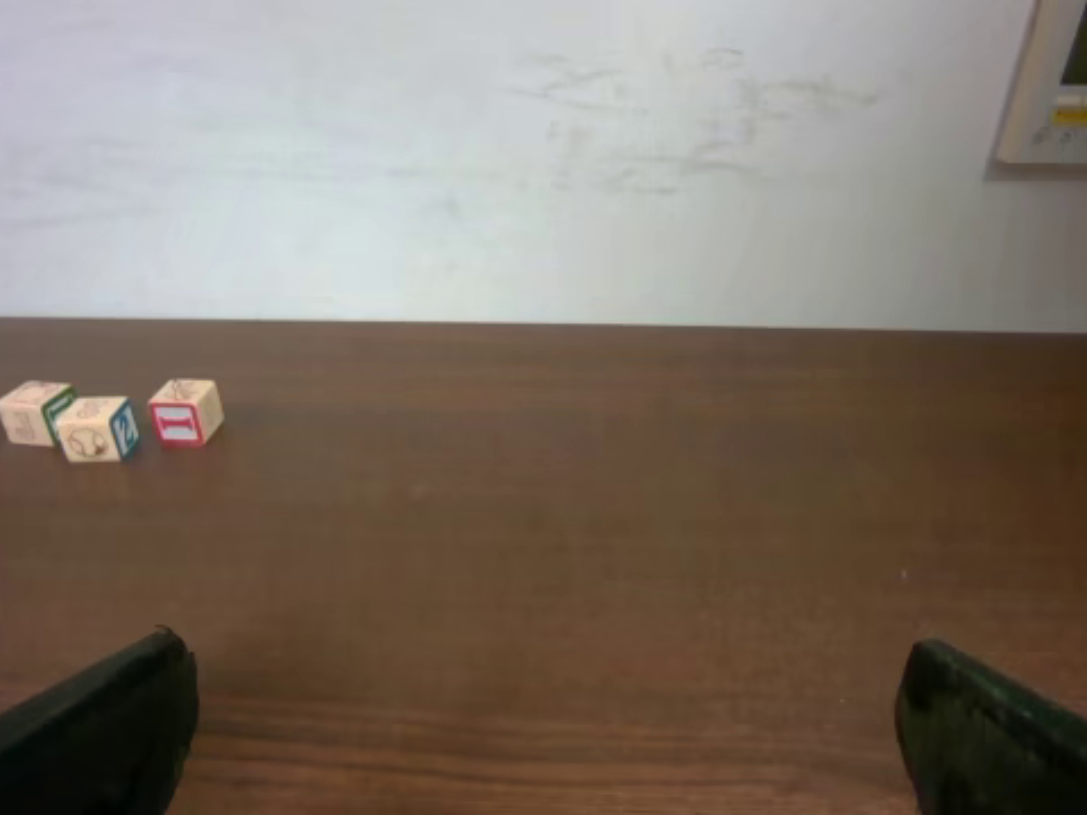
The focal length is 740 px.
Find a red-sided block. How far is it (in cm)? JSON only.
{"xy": [186, 413], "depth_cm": 44.9}
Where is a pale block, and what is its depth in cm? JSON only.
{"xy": [37, 413], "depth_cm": 44.3}
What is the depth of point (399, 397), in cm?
51.6
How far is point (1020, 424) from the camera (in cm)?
49.5
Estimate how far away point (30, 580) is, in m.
0.354
